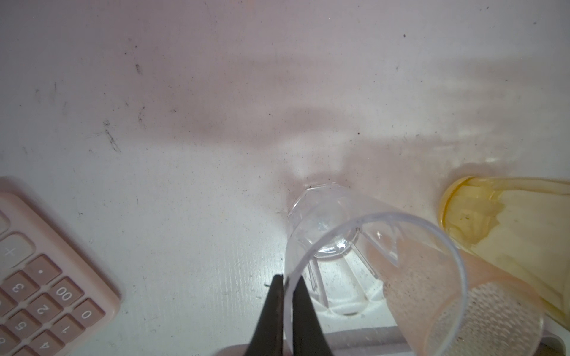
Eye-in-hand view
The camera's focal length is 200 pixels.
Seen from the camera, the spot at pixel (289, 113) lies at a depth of 15.4 cm.
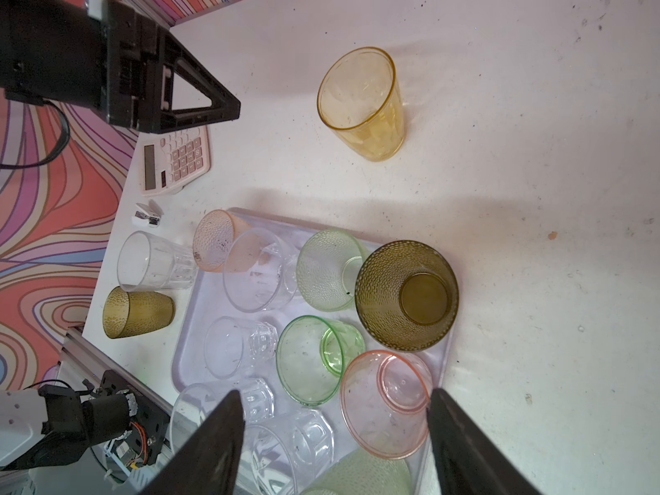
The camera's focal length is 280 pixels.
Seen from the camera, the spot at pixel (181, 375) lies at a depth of 43.7 cm.
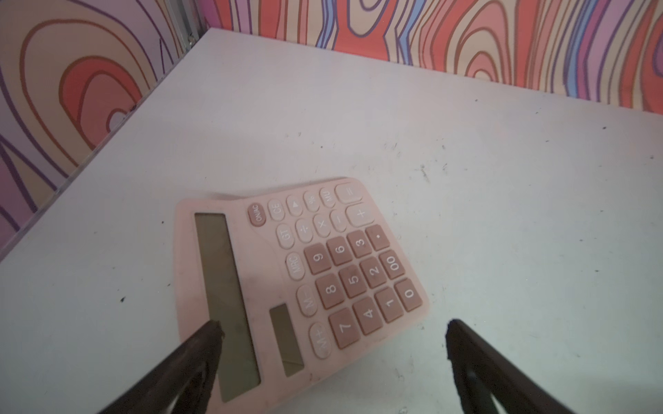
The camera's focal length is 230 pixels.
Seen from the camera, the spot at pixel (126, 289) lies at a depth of 15.1 cm.
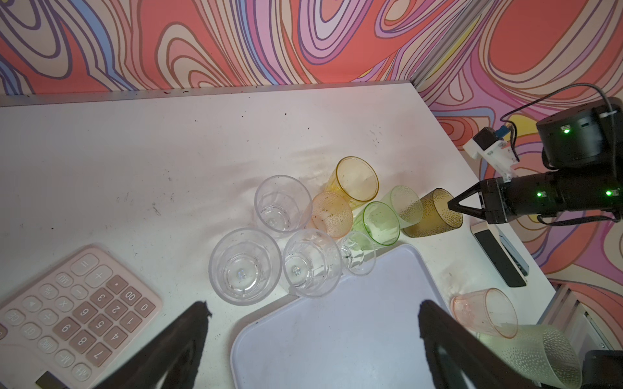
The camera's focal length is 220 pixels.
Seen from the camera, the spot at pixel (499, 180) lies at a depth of 33.9 cm.
